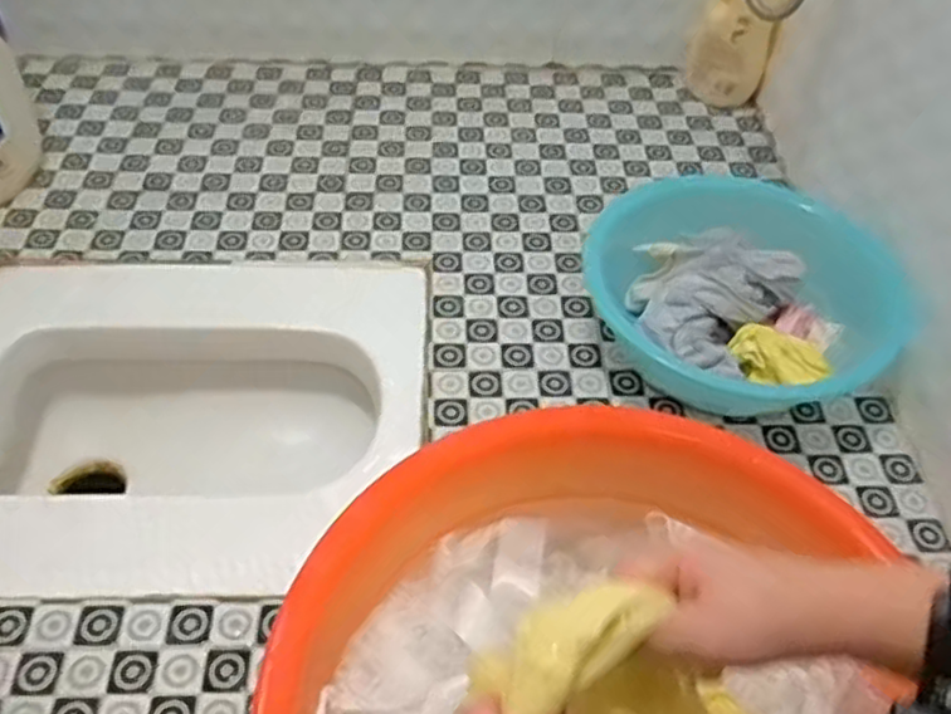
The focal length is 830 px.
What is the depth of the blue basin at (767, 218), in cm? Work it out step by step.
Edge pixels: (586, 291), (913, 291)
Physical size ≈ 32.9 cm
Apparent size = 913 − 586 = 327 px
Depth = focal length × physical size / apparent size = 830 × 32.9 / 327 = 83.5 cm
